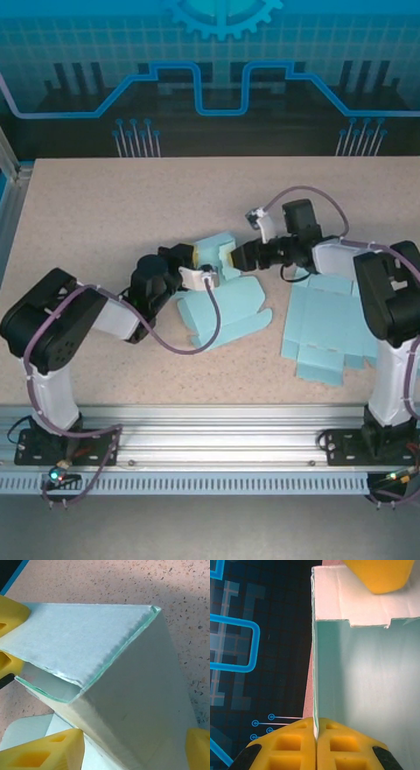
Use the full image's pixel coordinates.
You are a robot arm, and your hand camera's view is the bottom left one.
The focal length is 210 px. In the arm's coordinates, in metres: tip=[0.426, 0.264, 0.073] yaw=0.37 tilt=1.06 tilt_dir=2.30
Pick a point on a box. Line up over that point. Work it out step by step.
Box: pixel (130, 691)
Going straight down, the gripper lands at: (134, 738)
Error right in the picture ≈ 0.015 m
Error up in the picture ≈ 0.011 m
Picture right, in the arm's axes = (cos(yaw), sin(yaw)) = (cos(0.37), sin(0.37)) = (0.932, 0.362)
Picture up, in the arm's axes = (-sin(yaw), cos(yaw)) = (-0.362, 0.932)
Move = error right × picture right + error up × picture up = 0.015 × (0.932, 0.362) + 0.011 × (-0.362, 0.932) = (0.010, 0.016) m
New position = tip + move = (0.426, 0.264) + (0.010, 0.016) = (0.436, 0.280) m
Length of the move = √(0.010² + 0.016²) = 0.019 m
Lined up to begin with (within 0.02 m)? 0.019 < 0.02, so yes
